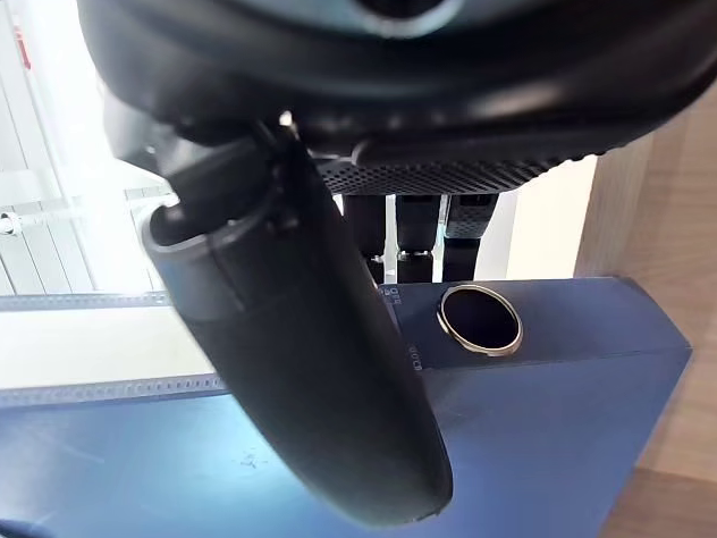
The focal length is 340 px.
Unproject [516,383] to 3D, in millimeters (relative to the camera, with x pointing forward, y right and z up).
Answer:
(99, 47, -33)

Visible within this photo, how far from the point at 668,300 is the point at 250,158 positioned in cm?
18.2

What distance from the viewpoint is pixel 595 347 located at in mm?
101

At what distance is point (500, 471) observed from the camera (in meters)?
0.121

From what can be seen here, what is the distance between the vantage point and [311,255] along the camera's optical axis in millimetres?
55

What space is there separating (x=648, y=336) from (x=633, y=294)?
0.019 metres

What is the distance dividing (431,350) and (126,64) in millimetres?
87

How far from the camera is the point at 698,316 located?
0.491 ft

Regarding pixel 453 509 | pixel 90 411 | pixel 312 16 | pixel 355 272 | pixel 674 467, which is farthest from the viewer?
pixel 674 467

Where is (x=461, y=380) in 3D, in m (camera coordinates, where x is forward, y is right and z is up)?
(0.096, 0.029, -0.032)

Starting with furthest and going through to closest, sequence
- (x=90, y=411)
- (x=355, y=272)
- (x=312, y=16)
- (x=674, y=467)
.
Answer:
(x=674, y=467)
(x=90, y=411)
(x=355, y=272)
(x=312, y=16)

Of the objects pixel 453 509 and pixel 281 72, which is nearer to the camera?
pixel 281 72

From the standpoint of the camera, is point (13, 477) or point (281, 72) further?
point (13, 477)

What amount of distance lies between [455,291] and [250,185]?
0.248 feet

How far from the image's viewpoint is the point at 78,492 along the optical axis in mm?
119

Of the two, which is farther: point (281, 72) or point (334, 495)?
point (334, 495)

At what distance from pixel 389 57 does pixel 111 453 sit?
128 mm

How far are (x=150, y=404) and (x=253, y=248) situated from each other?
2.86 inches

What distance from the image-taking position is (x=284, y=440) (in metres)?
0.069

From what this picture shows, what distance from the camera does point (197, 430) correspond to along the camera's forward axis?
9.9 cm

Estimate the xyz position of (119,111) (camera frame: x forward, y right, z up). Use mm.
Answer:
(50, -34, 22)

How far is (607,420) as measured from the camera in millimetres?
115

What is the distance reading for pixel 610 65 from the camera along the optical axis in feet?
0.148
